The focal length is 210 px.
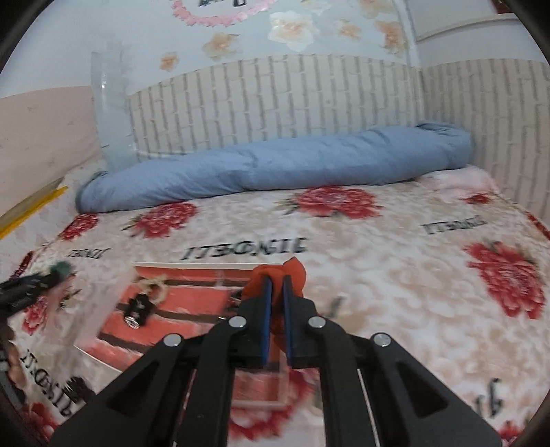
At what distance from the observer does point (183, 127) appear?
103.1 centimetres

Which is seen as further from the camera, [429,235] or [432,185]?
[432,185]

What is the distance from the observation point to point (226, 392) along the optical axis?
0.045 m

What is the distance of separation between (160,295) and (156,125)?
1107 millimetres

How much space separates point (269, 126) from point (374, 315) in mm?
1043

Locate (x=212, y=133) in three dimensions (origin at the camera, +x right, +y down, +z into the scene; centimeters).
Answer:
(-35.1, -50.9, 106.0)

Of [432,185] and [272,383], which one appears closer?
[272,383]

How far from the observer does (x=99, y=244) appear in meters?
0.536

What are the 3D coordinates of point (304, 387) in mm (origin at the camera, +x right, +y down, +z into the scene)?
(34, 191, 195)

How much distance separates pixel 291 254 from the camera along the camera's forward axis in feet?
1.408

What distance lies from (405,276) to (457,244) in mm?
208

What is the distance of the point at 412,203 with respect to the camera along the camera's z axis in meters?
0.574

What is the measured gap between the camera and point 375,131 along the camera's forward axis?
788 millimetres

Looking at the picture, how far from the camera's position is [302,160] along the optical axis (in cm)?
73.9

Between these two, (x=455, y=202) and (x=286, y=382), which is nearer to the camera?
(x=286, y=382)

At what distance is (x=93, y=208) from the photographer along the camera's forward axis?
782 mm

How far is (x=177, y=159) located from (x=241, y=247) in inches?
27.37
